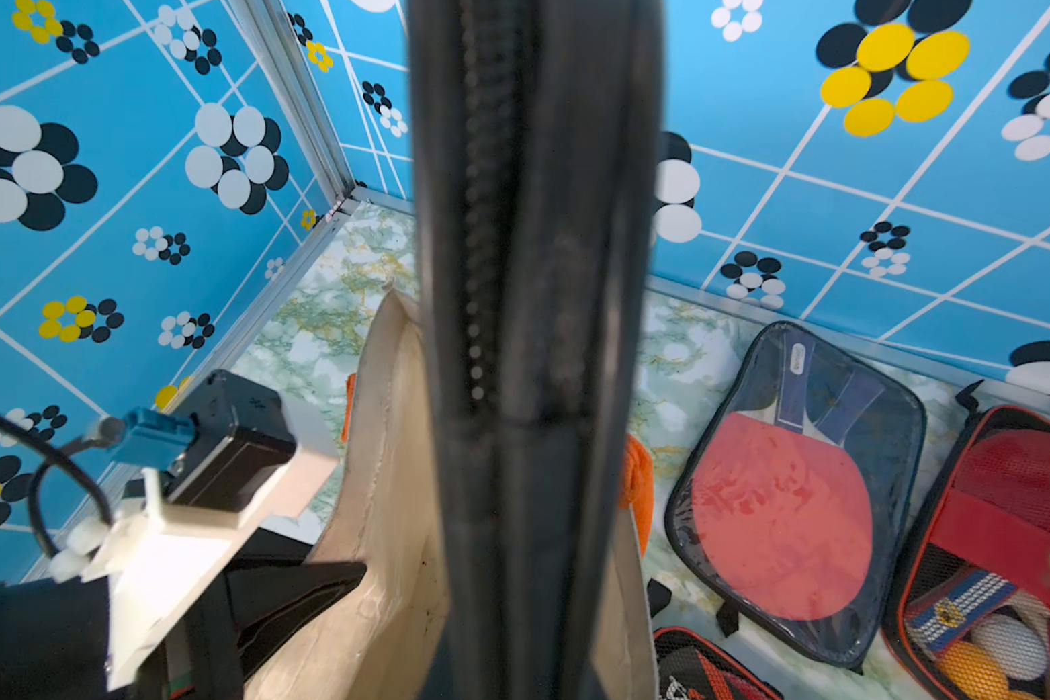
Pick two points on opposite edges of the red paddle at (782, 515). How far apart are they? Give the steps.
Actual size ≈ 26.3 cm
Edge pixels: (776, 616), (793, 332)
Size in pixels = √((793 − 776)² + (616 − 332)²) = 285 px
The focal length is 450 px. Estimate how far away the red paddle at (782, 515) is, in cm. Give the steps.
Distance = focal length × actual size ÷ size in pixels = 450 × 26.3 ÷ 285 = 41.5 cm
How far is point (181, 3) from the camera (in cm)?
46.2
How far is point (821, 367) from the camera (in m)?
0.48
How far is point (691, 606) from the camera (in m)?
0.41
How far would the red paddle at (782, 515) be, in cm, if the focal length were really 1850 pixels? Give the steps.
Distance = focal length × actual size ÷ size in pixels = 1850 × 26.3 ÷ 285 = 170.7 cm
